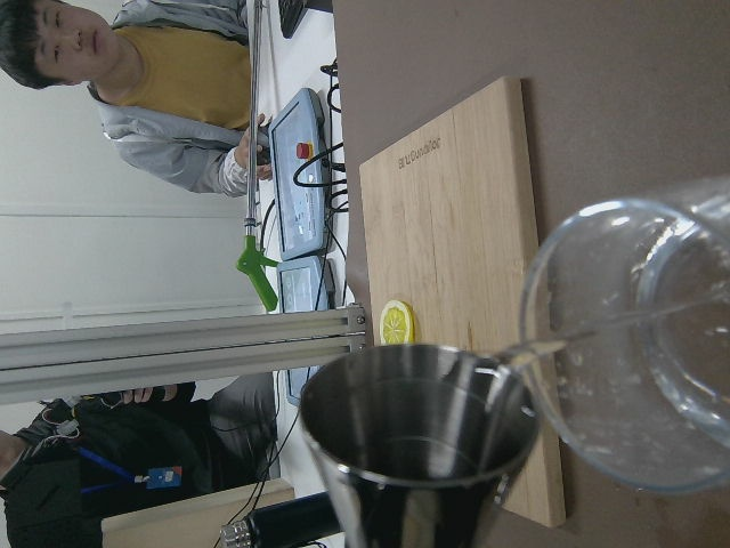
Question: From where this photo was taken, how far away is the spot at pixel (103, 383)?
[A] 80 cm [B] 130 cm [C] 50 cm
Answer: C

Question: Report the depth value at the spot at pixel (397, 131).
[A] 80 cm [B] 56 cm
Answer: B

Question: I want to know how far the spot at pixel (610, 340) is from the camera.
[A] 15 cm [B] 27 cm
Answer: A

